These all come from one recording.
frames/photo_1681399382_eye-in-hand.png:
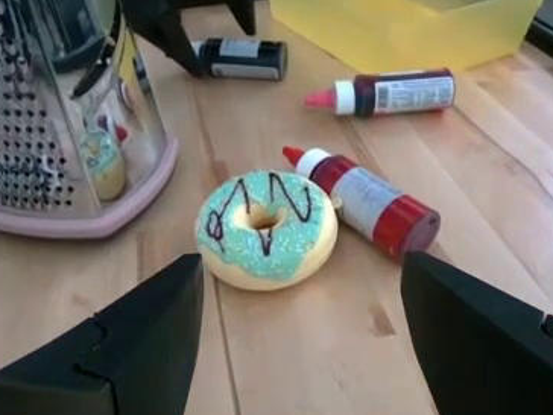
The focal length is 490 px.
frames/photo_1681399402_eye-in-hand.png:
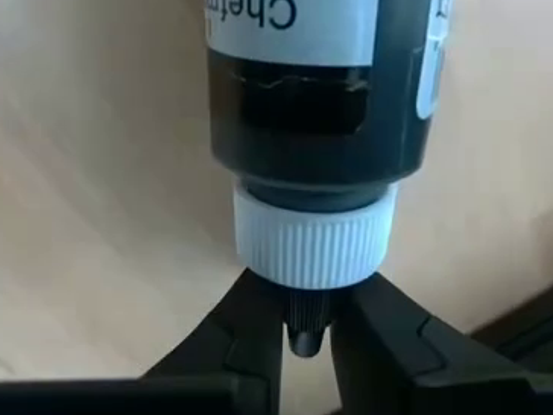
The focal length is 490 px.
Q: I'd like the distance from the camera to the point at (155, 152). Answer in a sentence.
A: I'd say 9.4 centimetres.
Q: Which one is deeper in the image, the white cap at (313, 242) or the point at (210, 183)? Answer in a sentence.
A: The point at (210, 183) is more distant.
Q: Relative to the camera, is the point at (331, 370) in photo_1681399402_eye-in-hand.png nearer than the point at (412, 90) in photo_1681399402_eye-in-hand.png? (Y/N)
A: N
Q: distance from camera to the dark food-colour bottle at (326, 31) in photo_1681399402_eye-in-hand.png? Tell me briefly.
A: 6.2 centimetres from the camera.
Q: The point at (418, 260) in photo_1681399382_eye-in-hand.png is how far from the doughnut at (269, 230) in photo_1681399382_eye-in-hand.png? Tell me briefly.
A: About 17.6 centimetres apart.
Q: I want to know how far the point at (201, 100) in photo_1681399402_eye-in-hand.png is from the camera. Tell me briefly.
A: 9.2 centimetres from the camera.
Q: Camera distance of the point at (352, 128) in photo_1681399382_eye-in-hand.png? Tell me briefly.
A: 40.5 centimetres or so.
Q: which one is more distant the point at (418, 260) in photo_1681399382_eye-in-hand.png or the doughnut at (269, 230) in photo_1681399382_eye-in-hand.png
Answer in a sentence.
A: That's the doughnut at (269, 230) in photo_1681399382_eye-in-hand.png.
